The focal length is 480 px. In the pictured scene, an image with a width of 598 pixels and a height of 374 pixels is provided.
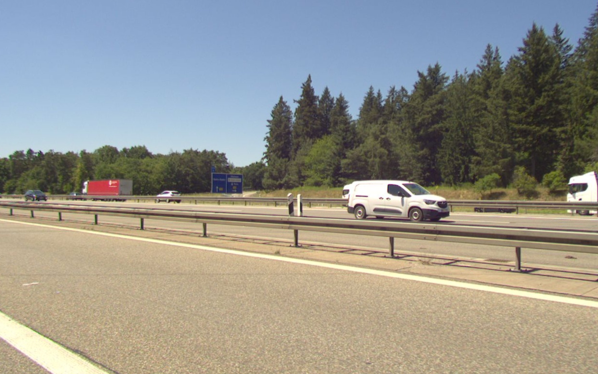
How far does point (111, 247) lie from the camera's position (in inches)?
543

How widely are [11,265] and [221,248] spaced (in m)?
4.81

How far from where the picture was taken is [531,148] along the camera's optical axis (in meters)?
76.7

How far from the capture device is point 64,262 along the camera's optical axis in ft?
35.9

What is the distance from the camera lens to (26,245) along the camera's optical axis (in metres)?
14.7

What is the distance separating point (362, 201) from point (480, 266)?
1251cm

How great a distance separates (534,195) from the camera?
61423mm

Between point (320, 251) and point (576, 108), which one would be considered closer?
point (320, 251)

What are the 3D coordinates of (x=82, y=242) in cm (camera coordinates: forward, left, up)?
(1528, 674, -168)

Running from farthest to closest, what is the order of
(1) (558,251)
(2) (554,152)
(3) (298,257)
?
(2) (554,152) → (3) (298,257) → (1) (558,251)

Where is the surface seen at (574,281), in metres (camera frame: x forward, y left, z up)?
(7.94, -4.61, -1.54)

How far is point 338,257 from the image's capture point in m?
11.1

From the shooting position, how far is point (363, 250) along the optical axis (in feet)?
42.0

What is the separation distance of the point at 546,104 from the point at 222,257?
77496 millimetres

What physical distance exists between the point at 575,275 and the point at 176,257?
8359mm

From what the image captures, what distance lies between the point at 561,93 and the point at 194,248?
7878 cm

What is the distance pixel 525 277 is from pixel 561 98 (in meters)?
79.2

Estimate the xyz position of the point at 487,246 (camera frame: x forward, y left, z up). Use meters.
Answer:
(8.32, -3.29, -1.01)

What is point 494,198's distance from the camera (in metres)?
67.1

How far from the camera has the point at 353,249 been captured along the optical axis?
43.4 ft

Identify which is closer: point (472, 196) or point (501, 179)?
point (472, 196)

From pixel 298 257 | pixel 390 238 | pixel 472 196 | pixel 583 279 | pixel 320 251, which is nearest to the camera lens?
pixel 583 279
